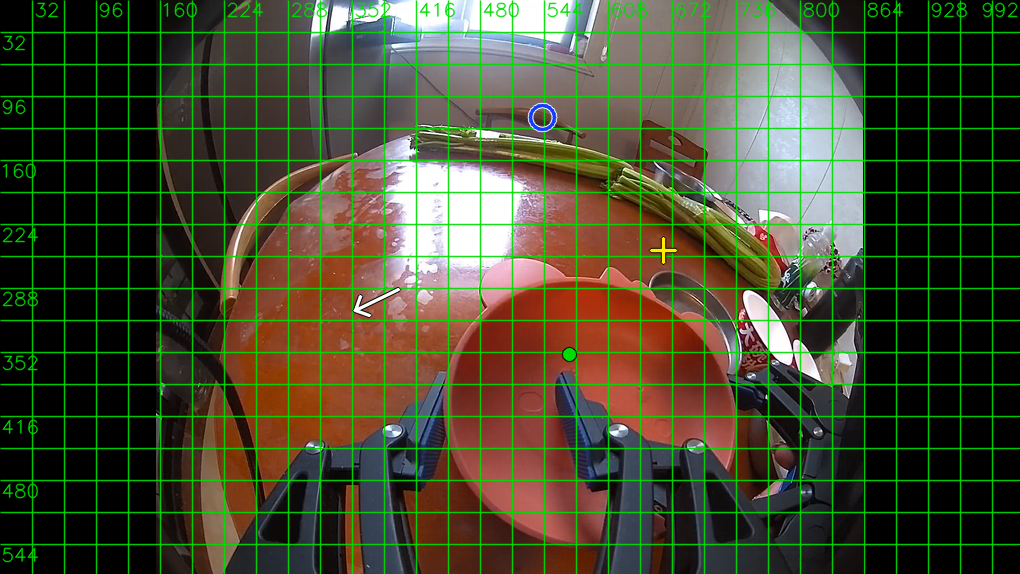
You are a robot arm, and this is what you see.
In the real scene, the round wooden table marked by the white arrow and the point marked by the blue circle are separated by 1.20 meters, point to point.
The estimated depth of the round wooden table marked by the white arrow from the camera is 0.19 meters.
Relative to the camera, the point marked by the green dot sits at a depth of 0.14 meters.
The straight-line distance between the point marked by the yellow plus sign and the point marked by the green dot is 0.30 meters.
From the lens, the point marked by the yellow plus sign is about 0.34 meters away.
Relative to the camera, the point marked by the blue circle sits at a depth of 0.99 meters.
